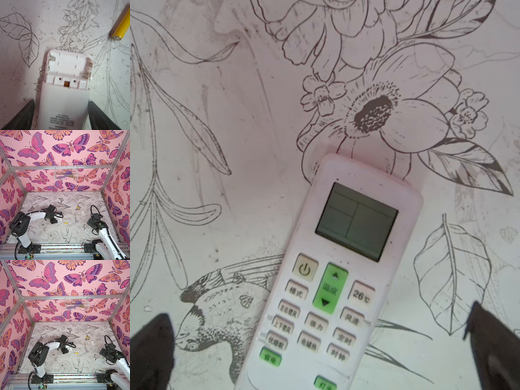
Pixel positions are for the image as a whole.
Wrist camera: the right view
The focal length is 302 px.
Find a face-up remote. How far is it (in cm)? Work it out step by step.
Location: (331, 278)
Edges: (278, 273), (379, 312)
Size in the image = √((379 - 278)² + (312 - 273)²) = 108 px
Physical size ≈ 5.4 cm
Distance = focal length × physical size / size in the image = 302 × 5.4 / 108 = 15.1 cm
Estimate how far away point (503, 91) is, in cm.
16.0
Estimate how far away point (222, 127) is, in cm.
17.7
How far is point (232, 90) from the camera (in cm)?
17.6
